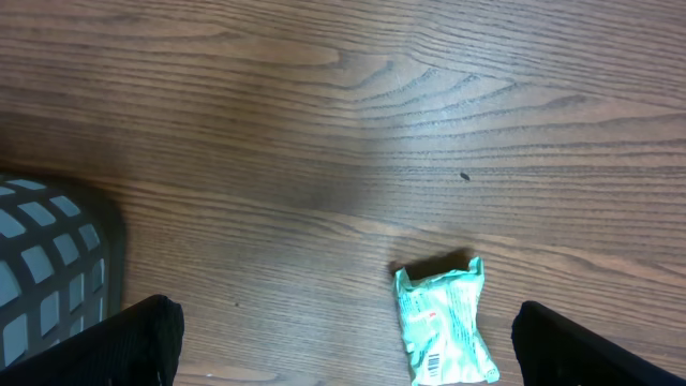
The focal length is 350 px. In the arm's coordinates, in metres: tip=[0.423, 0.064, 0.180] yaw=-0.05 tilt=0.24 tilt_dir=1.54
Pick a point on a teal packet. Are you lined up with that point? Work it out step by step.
Teal packet: at (446, 349)
Spot straight below the gripper: (344, 187)
Gap right in the picture ≈ 0.084 m
Gap up in the picture ≈ -0.128 m
Picture right, in the arm's axes = (cos(yaw), sin(yaw)) = (cos(-0.05), sin(-0.05)) = (0.999, -0.050)
Picture up, in the arm's axes = (-sin(yaw), cos(yaw)) = (0.050, 0.999)
Move = gap right × picture right + gap up × picture up = 0.084 × (0.999, -0.050) + (-0.128) × (0.050, 0.999) = (0.078, -0.132) m
Target = tip + move = (0.423, 0.064) + (0.078, -0.132) = (0.501, -0.068) m
Distance to move = √(0.078² + (-0.132)²) = 0.153 m
Lined up (within 0.02 m)? 0.153 ≥ 0.02, so no
